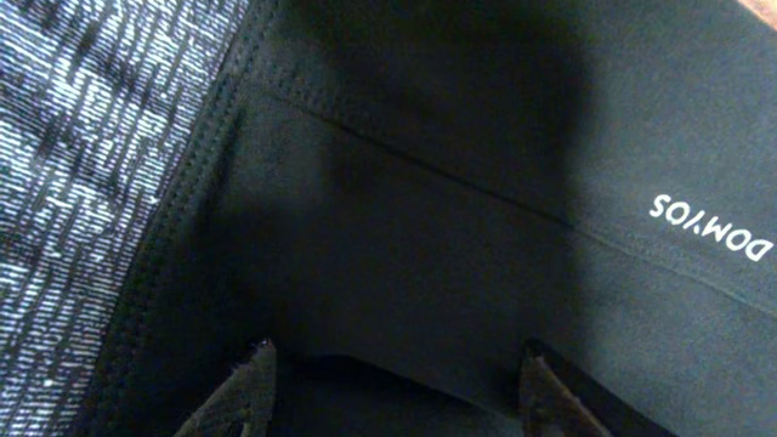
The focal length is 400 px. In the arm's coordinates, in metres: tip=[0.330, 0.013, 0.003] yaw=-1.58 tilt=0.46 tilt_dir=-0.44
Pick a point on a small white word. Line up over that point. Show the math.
Small white word: pixel (741, 240)
Going straight down, the gripper lands at: (382, 346)
Gap right in the image ≈ 0.117 m
Gap up in the image ≈ 0.027 m
Image right, in the arm's axes = (cos(yaw), sin(yaw)) = (cos(-1.58), sin(-1.58)) = (-0.009, -1.000)
Image up, in the arm's axes = (-sin(yaw), cos(yaw)) = (1.000, -0.009)
Move = gap right × image right + gap up × image up = 0.117 × (-0.009, -1.000) + 0.027 × (1.000, -0.009) = (0.026, -0.117) m
New position = tip + move = (0.330, 0.013) + (0.026, -0.117) = (0.356, -0.104) m
Distance to move = √(0.026² + (-0.117)²) = 0.120 m
Lined up already (within 0.02 m)? 0.120 ≥ 0.02, so no
